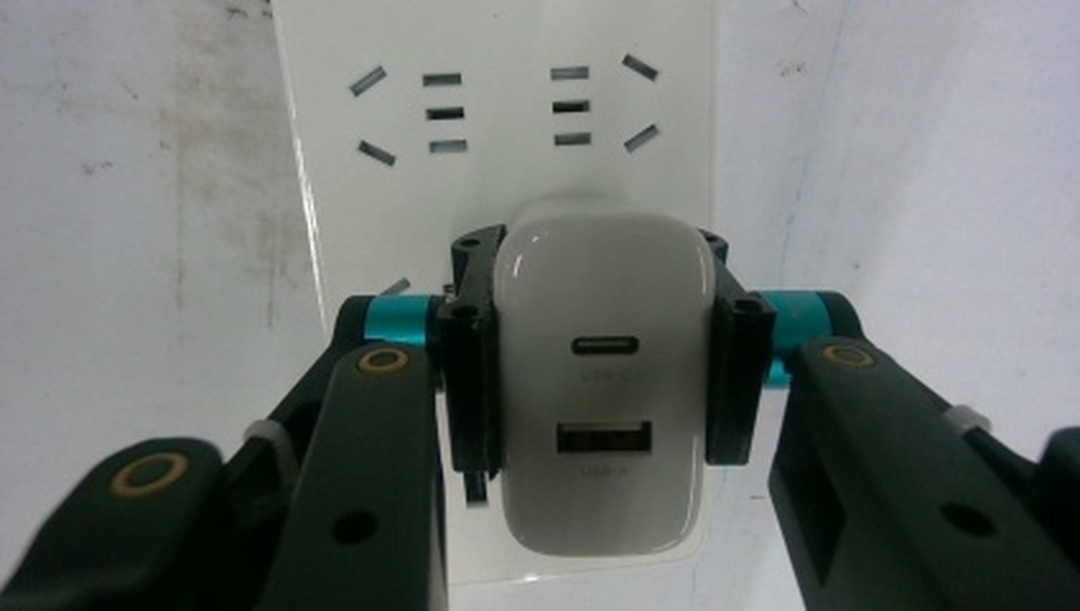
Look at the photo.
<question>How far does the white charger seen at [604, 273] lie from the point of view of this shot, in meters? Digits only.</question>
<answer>0.088</answer>
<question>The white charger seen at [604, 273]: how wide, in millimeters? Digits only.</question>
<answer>34</answer>
